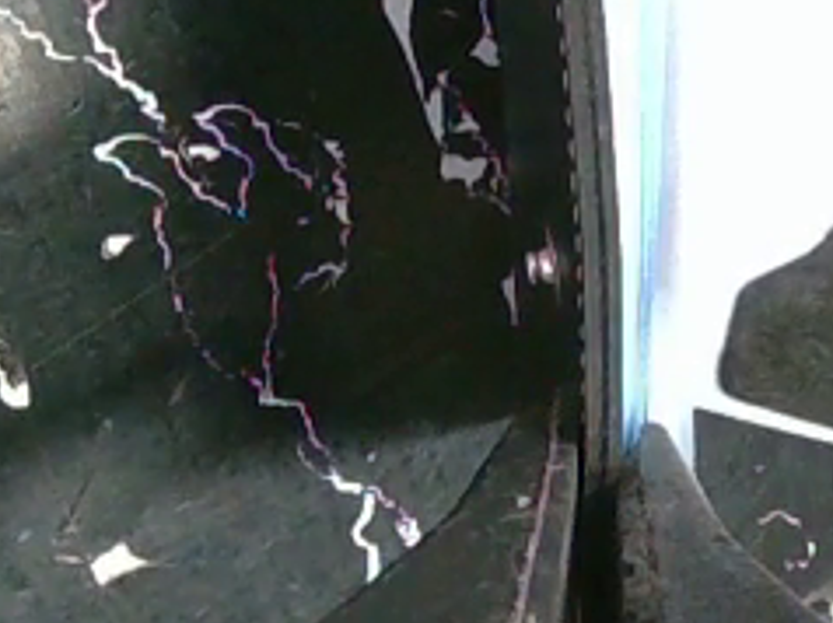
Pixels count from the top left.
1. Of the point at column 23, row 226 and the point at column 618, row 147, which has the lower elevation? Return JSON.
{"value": "point at column 23, row 226"}
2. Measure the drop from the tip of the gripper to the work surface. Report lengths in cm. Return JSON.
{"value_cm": 5.6}
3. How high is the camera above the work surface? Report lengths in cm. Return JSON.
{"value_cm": 15.6}
